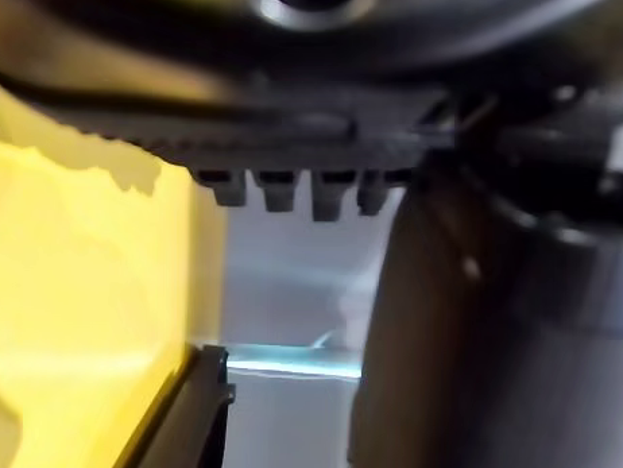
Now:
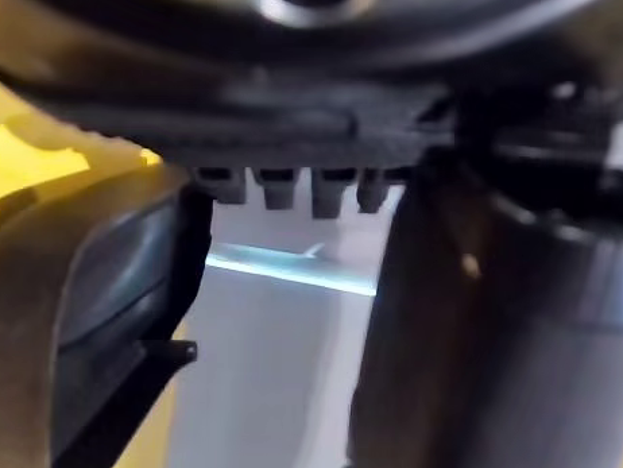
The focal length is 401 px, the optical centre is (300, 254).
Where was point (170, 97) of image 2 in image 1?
on the gripper
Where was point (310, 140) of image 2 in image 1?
on the gripper
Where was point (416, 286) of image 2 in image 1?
on the gripper
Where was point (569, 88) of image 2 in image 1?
on the gripper
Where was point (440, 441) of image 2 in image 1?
on the gripper
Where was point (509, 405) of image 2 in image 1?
on the gripper
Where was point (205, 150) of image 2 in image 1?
on the gripper
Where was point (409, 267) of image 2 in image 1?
on the gripper
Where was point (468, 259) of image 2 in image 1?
on the gripper
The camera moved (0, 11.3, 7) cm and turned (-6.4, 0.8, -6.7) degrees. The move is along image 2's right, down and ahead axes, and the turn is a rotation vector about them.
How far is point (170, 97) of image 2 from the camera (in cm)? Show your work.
In image 1: it moves with the camera, so can't triangulate
Estimated depth: about 5.3 cm
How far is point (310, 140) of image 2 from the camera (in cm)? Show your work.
In image 1: it moves with the camera, so can't triangulate
Estimated depth: about 6.7 cm
